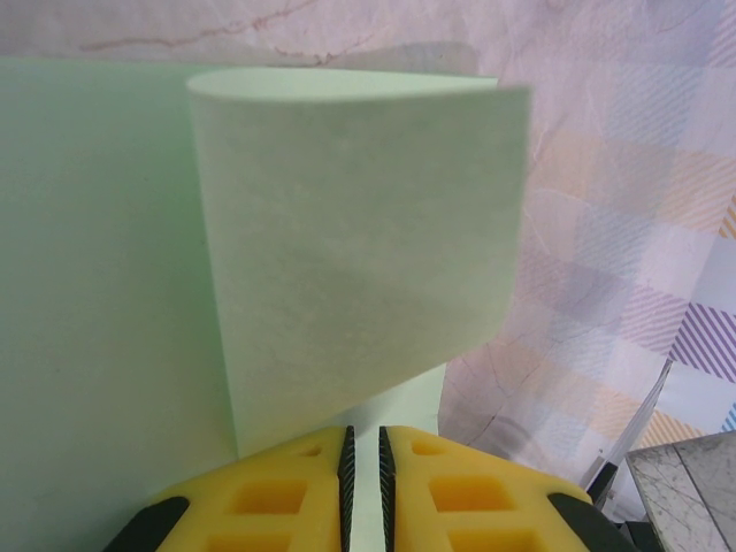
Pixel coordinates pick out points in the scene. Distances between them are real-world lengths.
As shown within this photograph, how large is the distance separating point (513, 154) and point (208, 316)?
7.8 cm

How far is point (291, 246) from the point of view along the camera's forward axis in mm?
65

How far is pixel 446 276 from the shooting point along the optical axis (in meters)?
0.101

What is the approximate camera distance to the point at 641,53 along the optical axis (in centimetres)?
13.9

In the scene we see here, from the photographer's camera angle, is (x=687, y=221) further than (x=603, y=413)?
No

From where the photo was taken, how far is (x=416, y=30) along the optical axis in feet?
0.226

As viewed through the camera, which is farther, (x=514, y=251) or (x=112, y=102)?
(x=514, y=251)

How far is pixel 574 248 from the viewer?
0.157 metres

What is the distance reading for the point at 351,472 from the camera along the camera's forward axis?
8.6 cm

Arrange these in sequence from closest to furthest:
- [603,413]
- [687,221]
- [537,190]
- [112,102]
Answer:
[112,102] → [537,190] → [687,221] → [603,413]

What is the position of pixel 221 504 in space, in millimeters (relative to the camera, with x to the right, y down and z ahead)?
(-19, 31, 61)

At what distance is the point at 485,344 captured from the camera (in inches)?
5.12

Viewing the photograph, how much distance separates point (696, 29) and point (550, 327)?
12.6 cm

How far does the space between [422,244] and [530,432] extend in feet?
0.492

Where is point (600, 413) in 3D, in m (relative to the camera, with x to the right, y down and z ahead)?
(0.172, 0.097, 0.321)

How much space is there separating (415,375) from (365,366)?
21 mm

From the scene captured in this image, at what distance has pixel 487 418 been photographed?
0.153 meters
